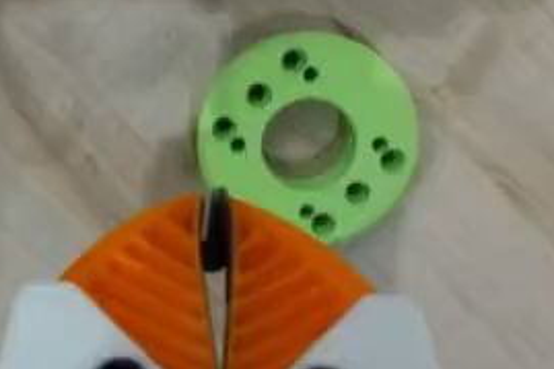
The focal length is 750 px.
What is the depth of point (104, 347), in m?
0.152
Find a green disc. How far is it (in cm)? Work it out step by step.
Position in the image: (303, 66)
Endpoints: (214, 81), (411, 174)
Span in the image = √((411 − 214)² + (174 − 81)²) = 218 px
Actual span ≈ 8.7 cm
Depth = focal length × actual span / span in the image = 750 × 8.7 / 218 = 29.9 cm
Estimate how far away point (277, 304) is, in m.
0.164
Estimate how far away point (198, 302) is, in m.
0.166
